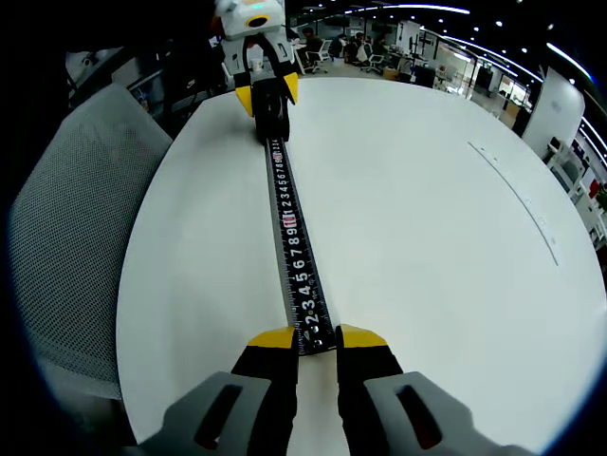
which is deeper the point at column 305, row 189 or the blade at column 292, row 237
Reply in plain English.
Of the point at column 305, row 189 and the blade at column 292, row 237, the one with the larger depth is the point at column 305, row 189.
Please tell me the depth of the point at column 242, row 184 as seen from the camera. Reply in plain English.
The estimated depth of the point at column 242, row 184 from the camera is 20.9 centimetres.
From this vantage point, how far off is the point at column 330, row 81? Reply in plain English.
The distance between the lens and the point at column 330, row 81 is 47.1 centimetres.
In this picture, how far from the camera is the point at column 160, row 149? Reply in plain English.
From the viewpoint of this photo, the point at column 160, row 149 is 28.5 centimetres away.
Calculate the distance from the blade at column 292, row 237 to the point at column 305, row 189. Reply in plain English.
The blade at column 292, row 237 and the point at column 305, row 189 sit about 6.5 centimetres from each other.
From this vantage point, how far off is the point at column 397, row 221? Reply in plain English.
The estimated depth of the point at column 397, row 221 from the camera is 17.5 centimetres.
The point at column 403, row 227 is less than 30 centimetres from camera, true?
Yes
